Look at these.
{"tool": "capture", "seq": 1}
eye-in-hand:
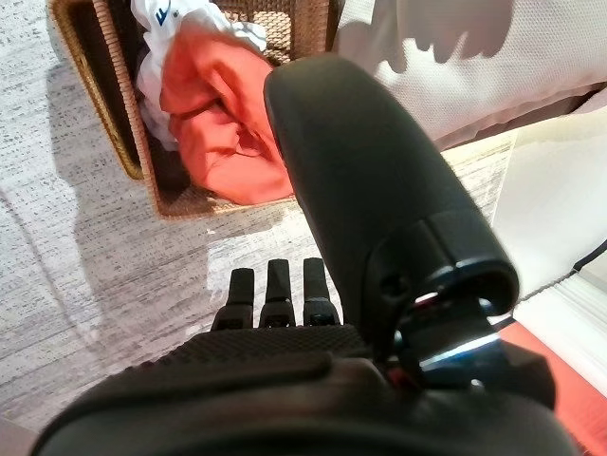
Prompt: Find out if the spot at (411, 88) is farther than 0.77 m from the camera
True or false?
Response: false

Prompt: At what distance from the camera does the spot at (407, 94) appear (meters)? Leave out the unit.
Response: 0.427

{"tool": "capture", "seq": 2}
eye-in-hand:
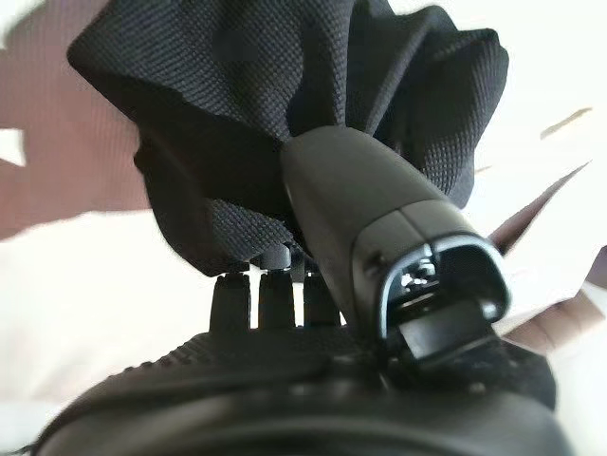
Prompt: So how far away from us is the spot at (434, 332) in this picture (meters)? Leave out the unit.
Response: 0.050

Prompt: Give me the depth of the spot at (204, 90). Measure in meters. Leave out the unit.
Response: 0.089

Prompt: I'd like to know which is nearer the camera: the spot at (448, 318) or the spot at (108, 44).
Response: spot at (448, 318)

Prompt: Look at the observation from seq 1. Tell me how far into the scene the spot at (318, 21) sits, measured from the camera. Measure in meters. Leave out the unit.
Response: 0.458

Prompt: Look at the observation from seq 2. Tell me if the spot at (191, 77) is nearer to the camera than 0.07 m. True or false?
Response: false

